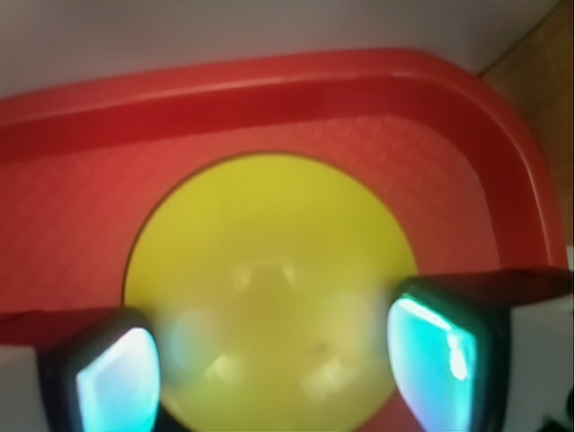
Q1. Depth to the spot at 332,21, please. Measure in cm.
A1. It's roughly 8.3 cm from the lens.

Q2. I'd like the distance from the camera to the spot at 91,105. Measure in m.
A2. That's 0.087 m.

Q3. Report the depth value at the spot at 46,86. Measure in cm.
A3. The camera is 8.8 cm from the spot at 46,86.

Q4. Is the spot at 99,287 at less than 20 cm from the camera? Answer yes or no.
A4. yes

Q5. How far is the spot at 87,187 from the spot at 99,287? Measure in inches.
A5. That's roughly 1.3 in.

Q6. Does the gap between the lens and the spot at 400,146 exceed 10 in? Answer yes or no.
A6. no

